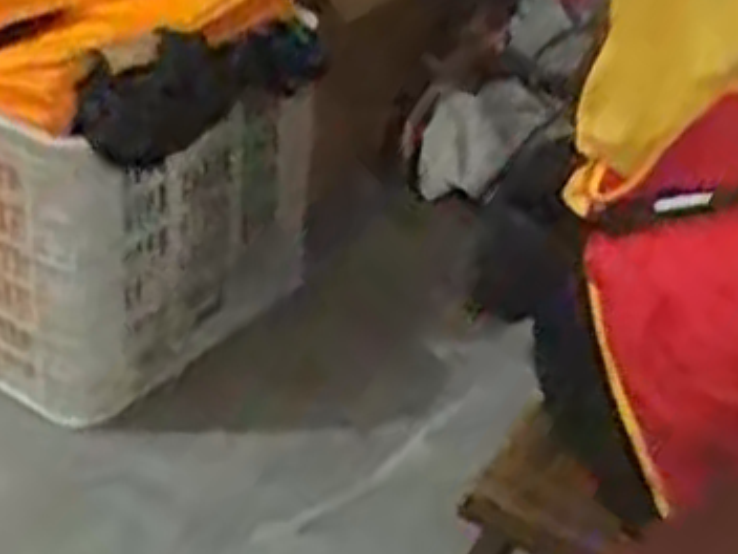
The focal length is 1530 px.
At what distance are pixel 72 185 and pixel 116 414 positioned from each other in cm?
30.0

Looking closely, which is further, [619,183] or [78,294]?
[78,294]

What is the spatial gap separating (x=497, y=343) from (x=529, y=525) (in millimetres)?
606

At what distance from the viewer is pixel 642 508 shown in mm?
1007

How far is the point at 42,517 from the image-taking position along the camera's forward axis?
1.584 metres

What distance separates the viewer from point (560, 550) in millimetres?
1048

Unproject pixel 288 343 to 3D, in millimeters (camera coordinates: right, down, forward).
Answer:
(-95, 78, 1803)

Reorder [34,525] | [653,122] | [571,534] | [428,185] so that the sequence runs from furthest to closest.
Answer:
[428,185], [34,525], [571,534], [653,122]

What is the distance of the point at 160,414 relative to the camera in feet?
5.831

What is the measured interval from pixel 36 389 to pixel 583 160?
0.852 meters

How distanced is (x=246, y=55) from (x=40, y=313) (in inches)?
13.74

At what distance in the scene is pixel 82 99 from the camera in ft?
5.186

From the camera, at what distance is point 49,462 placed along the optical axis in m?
1.637

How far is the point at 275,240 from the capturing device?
67.83 inches

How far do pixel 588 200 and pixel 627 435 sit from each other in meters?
0.157

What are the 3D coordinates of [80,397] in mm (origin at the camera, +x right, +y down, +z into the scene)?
(-316, 132, 1673)

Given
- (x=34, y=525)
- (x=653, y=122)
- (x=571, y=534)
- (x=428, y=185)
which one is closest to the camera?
(x=653, y=122)

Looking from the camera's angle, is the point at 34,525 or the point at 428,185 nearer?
the point at 34,525

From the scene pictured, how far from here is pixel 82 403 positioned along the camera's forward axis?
5.501 feet

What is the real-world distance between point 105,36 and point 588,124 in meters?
0.718

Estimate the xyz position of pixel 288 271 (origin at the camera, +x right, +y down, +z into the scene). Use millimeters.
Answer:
(-92, -6, 1742)

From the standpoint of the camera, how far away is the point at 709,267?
3.311 feet

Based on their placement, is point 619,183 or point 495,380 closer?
point 619,183
